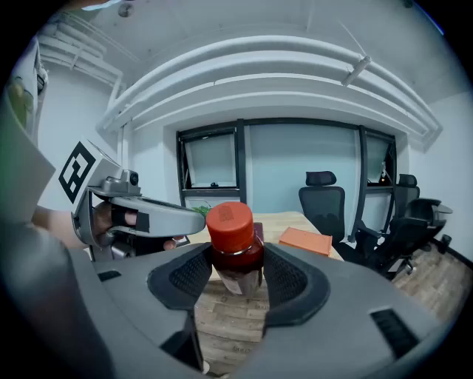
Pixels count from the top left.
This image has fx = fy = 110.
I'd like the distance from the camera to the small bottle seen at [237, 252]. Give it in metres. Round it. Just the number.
0.09
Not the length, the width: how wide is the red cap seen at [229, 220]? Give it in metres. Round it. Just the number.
0.04
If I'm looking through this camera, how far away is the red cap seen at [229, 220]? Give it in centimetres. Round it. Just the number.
9
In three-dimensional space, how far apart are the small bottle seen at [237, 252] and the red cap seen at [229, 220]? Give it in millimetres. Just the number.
29
